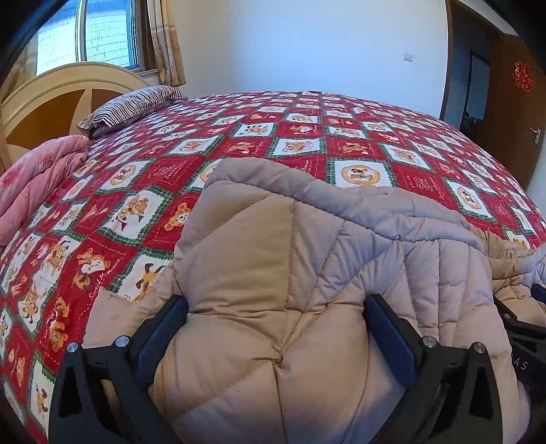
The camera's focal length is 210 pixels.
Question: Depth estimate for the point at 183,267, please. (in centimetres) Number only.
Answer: 10.1

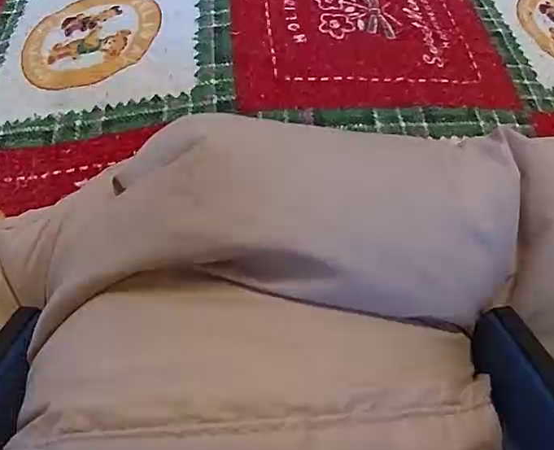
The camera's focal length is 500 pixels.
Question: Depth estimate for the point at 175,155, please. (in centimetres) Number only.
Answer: 9.2

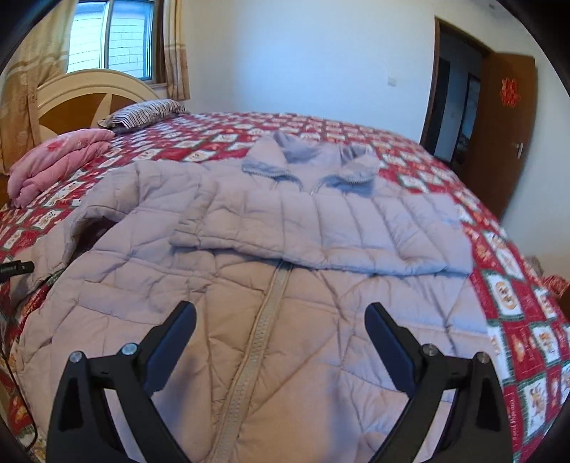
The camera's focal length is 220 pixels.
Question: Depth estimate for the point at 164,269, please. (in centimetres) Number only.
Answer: 18.7

